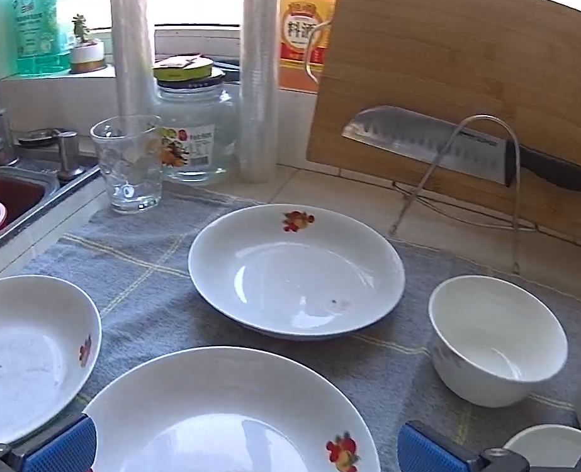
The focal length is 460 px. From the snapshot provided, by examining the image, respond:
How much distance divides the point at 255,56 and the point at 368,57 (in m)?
0.124

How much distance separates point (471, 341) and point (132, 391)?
0.840 ft

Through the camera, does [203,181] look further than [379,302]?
Yes

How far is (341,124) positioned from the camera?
48.9 cm

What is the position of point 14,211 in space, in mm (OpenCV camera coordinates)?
(-356, -44, 535)

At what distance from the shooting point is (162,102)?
0.523 meters

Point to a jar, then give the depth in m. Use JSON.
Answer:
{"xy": [196, 133], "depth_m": 0.525}

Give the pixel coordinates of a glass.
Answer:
[129, 171]

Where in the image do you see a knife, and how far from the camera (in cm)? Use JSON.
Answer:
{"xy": [466, 152], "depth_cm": 44.8}

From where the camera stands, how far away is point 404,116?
46.2cm

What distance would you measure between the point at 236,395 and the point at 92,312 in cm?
12.4

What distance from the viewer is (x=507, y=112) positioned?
436mm

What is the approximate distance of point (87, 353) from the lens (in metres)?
0.297

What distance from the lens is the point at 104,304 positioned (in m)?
0.369

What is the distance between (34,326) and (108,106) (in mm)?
450

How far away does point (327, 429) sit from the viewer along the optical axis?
0.263 metres

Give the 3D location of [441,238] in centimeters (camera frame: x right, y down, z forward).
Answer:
(16.4, -0.1, 49.2)

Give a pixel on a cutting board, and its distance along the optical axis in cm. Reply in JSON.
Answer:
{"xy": [473, 95], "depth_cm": 44.5}

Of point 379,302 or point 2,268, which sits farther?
point 2,268

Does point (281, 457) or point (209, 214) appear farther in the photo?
point (209, 214)

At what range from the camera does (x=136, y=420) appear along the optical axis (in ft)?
0.856
